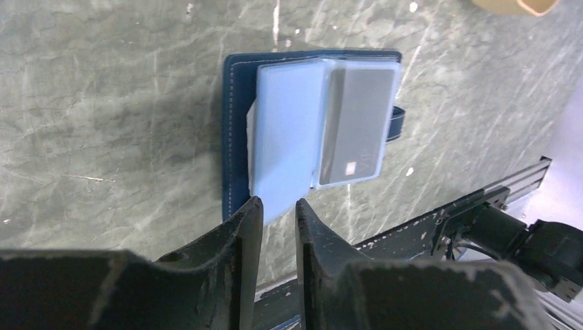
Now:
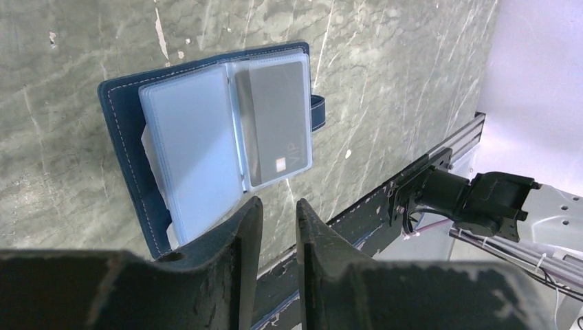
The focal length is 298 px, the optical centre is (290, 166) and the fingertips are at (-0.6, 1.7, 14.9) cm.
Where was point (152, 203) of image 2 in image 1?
[238, 179]
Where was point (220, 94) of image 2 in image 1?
[318, 87]
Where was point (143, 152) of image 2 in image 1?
[244, 129]
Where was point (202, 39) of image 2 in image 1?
[309, 32]
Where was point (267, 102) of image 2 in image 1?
[354, 103]
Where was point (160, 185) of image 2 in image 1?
[251, 163]
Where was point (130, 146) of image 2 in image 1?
[236, 121]
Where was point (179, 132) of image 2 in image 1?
[279, 116]
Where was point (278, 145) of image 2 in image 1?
[353, 148]
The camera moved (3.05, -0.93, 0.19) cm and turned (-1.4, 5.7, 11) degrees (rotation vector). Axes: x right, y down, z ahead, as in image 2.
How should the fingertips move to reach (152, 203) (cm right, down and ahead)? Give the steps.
Match in image 1: (238, 179)
Lens distortion: small
Without the rotation = (238, 179) rotated by (1.4, -5.7, -11) degrees = (210, 185)
Disparity in x = 210 - 152 = 58 px
Pixels from centre = 210 - 290 = -80 px
Depth = (focal length * move right - pixels from centre * move ahead) / disparity = (298 * 3.05 - (-80) * 0.19) / 58 = (908.9 - (-15.2)) / 58 = 924.1 / 58 = 15.9 cm
Right of the camera = (x - centre x) * depth / focal length = (152 - 290) * 15.9 / 298 = -7.4 cm
Down from the camera = (y - centre y) * depth / focal length = (203 - 166) * 15.9 / 298 = 2.0 cm
From the fingertips = (right, down, depth) - fingertips = (-7.4, 2.0, 15.9) - (-0.6, 1.7, 14.9) = (-6.8, 0.3, 1.0) cm
Between the fingers? no
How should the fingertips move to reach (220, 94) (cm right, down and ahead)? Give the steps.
Match in image 1: (318, 87)
Lens distortion: small
Without the rotation = (318, 87) rotated by (1.4, -5.7, -11) degrees = (272, 78)
Disparity in x = 272 - 220 = 52 px
Pixels from centre = 272 - 290 = -18 px
Depth = (focal length * move right - pixels from centre * move ahead) / disparity = (298 * 3.05 - (-18) * 0.19) / 52 = (908.9 - (-3.42)) / 52 = 912.32 / 52 = 17.5 cm
Right of the camera = (x - centre x) * depth / focal length = (220 - 290) * 17.5 / 298 = -4.1 cm
Down from the camera = (y - centre y) * depth / focal length = (94 - 166) * 17.5 / 298 = -4.2 cm
From the fingertips = (right, down, depth) - fingertips = (-4.1, -4.2, 17.5) - (-0.6, 1.7, 14.9) = (-3.5, -5.9, 2.6) cm
Between the fingers? no
